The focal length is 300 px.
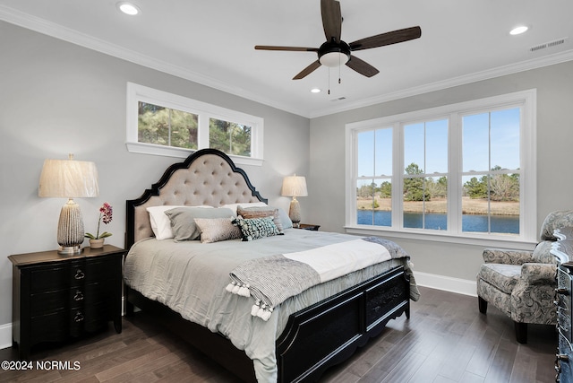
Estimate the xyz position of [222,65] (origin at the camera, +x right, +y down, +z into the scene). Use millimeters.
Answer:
(-755, -1478, 3484)

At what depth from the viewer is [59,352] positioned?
7.65 feet

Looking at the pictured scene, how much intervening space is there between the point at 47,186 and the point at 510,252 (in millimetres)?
4379

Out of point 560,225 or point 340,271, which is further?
point 560,225

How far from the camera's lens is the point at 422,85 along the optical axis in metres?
4.08

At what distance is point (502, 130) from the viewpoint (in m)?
3.67

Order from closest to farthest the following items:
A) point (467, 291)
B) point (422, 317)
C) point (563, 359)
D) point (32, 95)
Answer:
point (563, 359)
point (32, 95)
point (422, 317)
point (467, 291)

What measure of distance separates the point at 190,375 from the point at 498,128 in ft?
13.9

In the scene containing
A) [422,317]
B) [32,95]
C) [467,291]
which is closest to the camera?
[32,95]

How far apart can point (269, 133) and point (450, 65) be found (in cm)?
259

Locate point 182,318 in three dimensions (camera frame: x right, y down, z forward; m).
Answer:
(-0.79, 0.97, 2.25)

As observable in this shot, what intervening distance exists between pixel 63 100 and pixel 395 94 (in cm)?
406

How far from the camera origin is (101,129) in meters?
2.95

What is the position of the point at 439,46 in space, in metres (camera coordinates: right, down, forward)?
(1.54, -1.47, 2.99)

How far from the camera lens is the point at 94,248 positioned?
270cm

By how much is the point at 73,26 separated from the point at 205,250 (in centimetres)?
236

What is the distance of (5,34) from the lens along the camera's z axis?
2445 mm

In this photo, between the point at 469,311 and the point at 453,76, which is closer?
the point at 469,311

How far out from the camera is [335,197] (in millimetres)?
5117

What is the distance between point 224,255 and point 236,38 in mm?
2067

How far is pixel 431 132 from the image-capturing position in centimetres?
418

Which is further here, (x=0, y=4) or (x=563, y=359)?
(x=0, y=4)

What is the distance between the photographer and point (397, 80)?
3889mm
